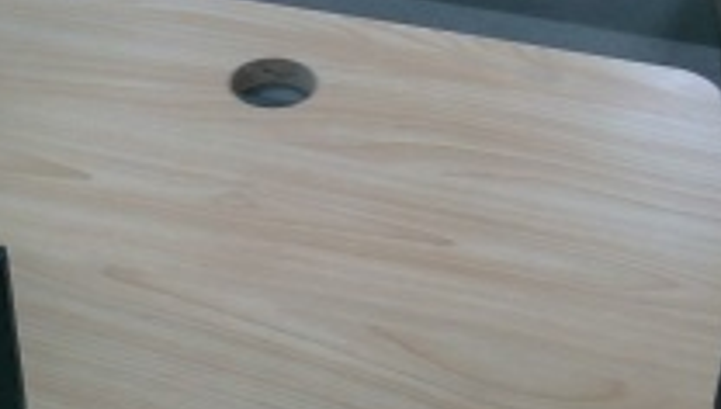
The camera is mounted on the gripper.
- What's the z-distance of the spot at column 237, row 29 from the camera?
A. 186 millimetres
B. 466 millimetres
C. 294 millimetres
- B. 466 millimetres
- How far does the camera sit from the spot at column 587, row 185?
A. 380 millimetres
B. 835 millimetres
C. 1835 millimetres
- A. 380 millimetres
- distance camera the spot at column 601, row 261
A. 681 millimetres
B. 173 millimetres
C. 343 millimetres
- C. 343 millimetres
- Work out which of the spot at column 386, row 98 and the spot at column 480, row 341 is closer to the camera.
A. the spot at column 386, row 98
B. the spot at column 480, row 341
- B. the spot at column 480, row 341
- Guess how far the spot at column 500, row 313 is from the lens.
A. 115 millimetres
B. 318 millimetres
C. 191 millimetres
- B. 318 millimetres
